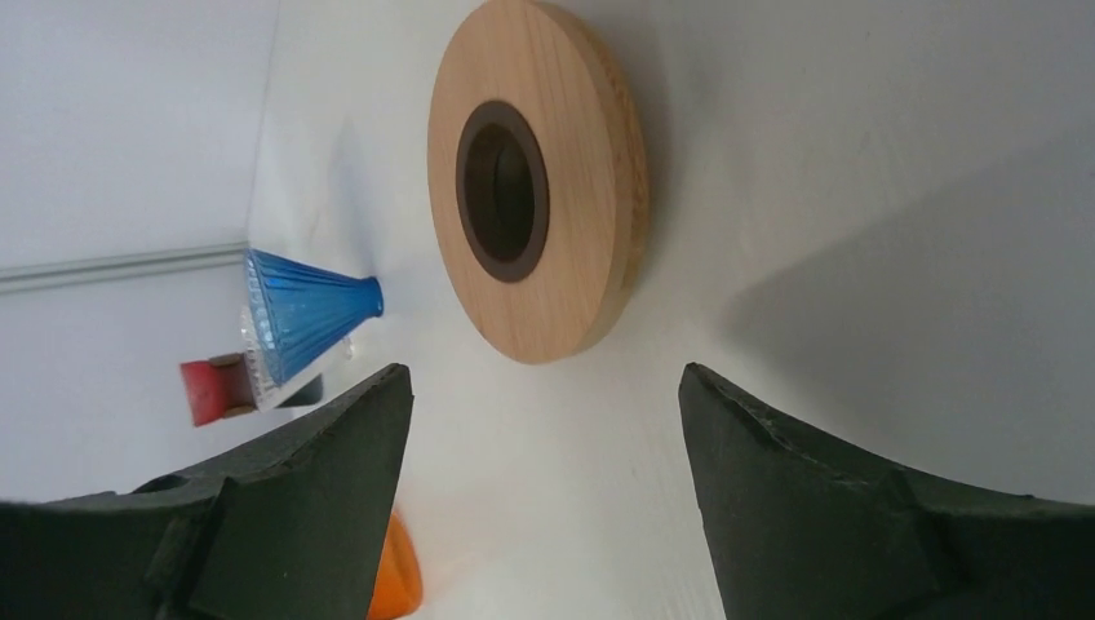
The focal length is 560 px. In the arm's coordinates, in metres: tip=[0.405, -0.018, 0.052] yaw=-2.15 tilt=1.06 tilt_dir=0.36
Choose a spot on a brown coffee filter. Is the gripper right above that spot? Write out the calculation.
Brown coffee filter: pixel (537, 160)
Spot straight below the gripper: (667, 335)
Gap right in the picture ≈ -0.037 m
Gap up in the picture ≈ 0.051 m
Picture right, in the arm's axes = (cos(yaw), sin(yaw)) = (cos(-2.15), sin(-2.15)) = (-0.547, -0.837)
Picture up, in the arm's axes = (-sin(yaw), cos(yaw)) = (0.837, -0.547)
Move = gap right * picture right + gap up * picture up = -0.037 * (-0.547, -0.837) + 0.051 * (0.837, -0.547) = (0.063, 0.003) m
New position = tip + move = (0.405, -0.018) + (0.063, 0.003) = (0.468, -0.015) m
Length of the move = sqrt(0.063^2 + 0.003^2) = 0.063 m
Lined up (within 0.02 m)? 0.063 >= 0.02, so no
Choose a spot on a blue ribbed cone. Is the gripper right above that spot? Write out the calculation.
Blue ribbed cone: pixel (309, 302)
Spot straight below the gripper: (667, 335)
Gap right in the picture ≈ -0.264 m
Gap up in the picture ≈ -0.055 m, after correcting for the viewing angle (in raw pixels, the point is above the landing spot)
Picture right, in the arm's axes = (cos(yaw), sin(yaw)) = (cos(-2.15), sin(-2.15)) = (-0.547, -0.837)
Picture up, in the arm's axes = (-sin(yaw), cos(yaw)) = (0.837, -0.547)
Move = gap right * picture right + gap up * picture up = -0.264 * (-0.547, -0.837) + (-0.055) * (0.837, -0.547) = (0.098, 0.251) m
New position = tip + move = (0.405, -0.018) + (0.098, 0.251) = (0.503, 0.233) m
Length of the move = sqrt(0.098^2 + 0.251^2) = 0.269 m
Lined up (within 0.02 m)? 0.269 >= 0.02, so no
